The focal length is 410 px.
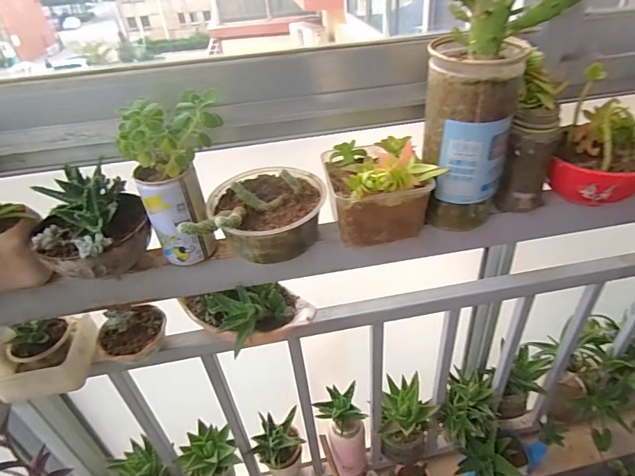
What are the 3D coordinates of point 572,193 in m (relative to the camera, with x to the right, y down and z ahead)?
(0.334, -0.058, 0.522)

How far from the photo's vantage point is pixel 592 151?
0.523m

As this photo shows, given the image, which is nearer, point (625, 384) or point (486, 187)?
point (486, 187)

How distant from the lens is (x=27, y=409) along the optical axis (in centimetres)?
65.7

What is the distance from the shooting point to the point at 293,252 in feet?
1.659

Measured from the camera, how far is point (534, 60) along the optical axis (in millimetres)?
473

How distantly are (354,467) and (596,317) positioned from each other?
625 millimetres

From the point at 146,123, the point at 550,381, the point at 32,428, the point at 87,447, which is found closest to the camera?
the point at 146,123

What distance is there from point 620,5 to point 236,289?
1.469 meters

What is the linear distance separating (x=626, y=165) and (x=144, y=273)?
0.633 meters

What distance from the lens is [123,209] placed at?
54.4cm

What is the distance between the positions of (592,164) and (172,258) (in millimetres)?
541

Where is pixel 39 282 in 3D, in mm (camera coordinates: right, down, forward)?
(-323, 51, 502)

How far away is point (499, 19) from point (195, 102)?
0.311m

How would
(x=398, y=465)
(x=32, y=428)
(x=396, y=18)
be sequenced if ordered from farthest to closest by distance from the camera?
(x=396, y=18) → (x=398, y=465) → (x=32, y=428)

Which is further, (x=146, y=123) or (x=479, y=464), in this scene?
(x=479, y=464)

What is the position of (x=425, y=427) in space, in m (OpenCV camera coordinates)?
(0.230, 0.401, 0.867)

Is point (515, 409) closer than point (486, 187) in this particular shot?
No

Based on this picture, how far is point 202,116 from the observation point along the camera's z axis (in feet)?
1.354

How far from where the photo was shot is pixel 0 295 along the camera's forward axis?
1.671 ft

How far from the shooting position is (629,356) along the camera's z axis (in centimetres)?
81.2

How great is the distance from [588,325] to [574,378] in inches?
4.73

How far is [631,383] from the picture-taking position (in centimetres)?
80.1
